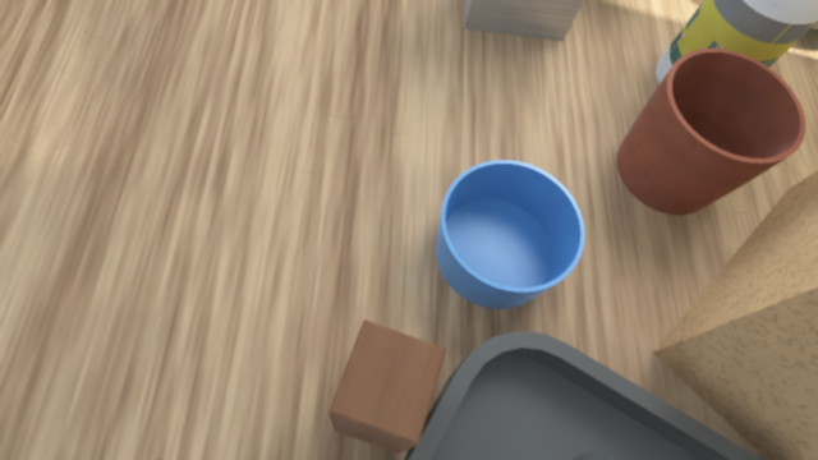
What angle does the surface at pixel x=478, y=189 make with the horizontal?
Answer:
85°
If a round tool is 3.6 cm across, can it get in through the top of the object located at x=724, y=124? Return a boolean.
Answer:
True
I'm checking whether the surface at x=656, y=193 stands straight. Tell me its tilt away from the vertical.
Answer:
6°
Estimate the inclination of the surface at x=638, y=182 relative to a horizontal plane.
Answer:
84°
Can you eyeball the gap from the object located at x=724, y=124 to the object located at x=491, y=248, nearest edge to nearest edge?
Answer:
5.2 cm
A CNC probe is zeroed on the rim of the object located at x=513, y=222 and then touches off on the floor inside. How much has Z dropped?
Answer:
3.0 cm
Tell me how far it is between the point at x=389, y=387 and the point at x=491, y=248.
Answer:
11.4 cm
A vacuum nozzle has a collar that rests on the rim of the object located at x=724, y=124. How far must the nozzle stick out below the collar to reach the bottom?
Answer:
5.5 cm
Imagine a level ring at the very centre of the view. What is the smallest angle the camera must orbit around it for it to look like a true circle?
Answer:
26°
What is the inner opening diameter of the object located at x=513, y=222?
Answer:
6.0 cm
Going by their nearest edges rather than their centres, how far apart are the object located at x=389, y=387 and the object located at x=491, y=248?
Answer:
4.2 cm
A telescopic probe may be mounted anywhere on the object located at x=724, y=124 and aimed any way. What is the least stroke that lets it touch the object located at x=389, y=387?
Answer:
14.9 cm
